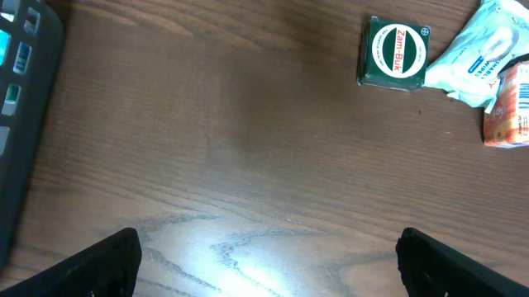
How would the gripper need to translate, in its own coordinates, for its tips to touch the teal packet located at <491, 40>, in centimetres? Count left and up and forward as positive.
[-22.3, 5.3, 21.4]
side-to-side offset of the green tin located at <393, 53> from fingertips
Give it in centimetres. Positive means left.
-12.6
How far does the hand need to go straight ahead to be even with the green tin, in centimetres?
21.0
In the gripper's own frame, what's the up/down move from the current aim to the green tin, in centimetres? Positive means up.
4.1
